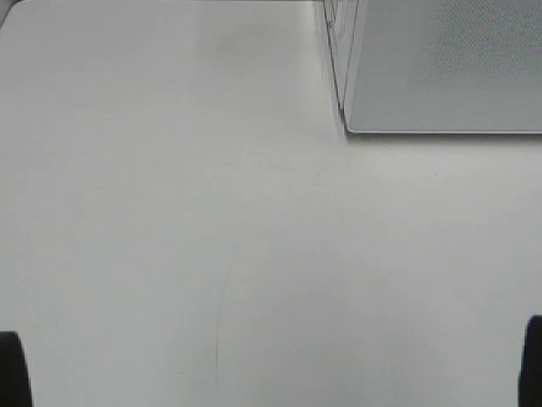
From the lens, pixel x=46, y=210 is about 19.1 in away.
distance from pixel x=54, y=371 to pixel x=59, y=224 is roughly 5.0 in
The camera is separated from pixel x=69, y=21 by 26.4 in.
